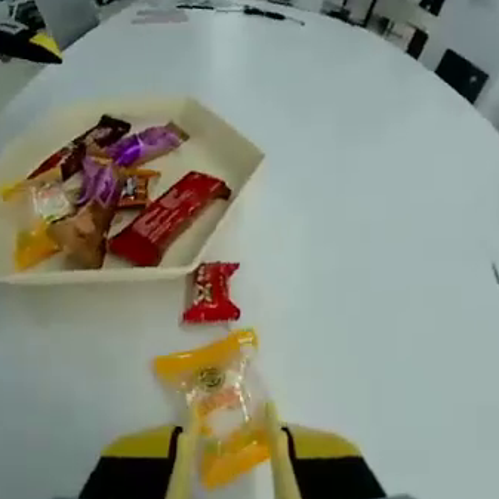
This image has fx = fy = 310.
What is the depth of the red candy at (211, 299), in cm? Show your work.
Actual span ≈ 3.4 cm
Endpoints: (211, 264), (211, 322)
Span in pixels = 322 - 264 = 58 px
Distance from the camera = focal length · actual span / span in pixels = 310 · 3.4 / 58 = 18.2 cm
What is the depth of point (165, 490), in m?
0.07
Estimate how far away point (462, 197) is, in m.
0.31
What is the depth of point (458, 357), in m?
0.19
